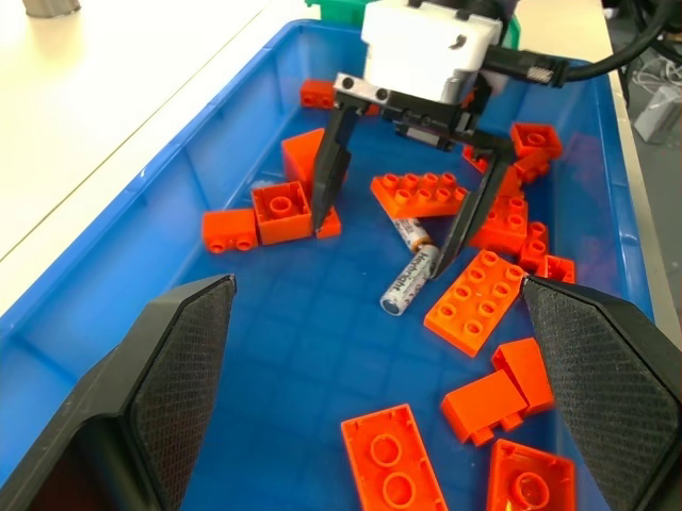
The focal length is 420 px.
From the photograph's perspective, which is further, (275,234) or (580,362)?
(275,234)

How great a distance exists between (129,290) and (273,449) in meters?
0.098

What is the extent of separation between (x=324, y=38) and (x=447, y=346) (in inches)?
9.75

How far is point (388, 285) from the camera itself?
226mm

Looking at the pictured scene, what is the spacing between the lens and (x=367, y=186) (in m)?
0.275

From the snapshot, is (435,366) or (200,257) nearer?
(435,366)

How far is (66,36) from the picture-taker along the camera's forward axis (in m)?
0.423

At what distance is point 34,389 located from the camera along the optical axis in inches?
6.22

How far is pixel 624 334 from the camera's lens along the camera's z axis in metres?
0.068

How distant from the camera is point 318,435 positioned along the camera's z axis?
17.7 centimetres

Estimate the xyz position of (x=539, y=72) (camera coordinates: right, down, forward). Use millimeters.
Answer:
(82, -76, 169)

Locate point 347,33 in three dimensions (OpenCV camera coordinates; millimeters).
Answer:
(6, -169, 311)

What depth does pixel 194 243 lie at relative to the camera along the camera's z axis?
236 millimetres

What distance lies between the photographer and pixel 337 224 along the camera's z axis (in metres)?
0.241

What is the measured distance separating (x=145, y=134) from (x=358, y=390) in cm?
25.0

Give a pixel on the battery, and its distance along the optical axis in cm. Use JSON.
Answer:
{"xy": [410, 275], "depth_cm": 21.7}

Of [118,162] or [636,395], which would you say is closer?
[636,395]

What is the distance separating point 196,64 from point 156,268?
0.854 feet
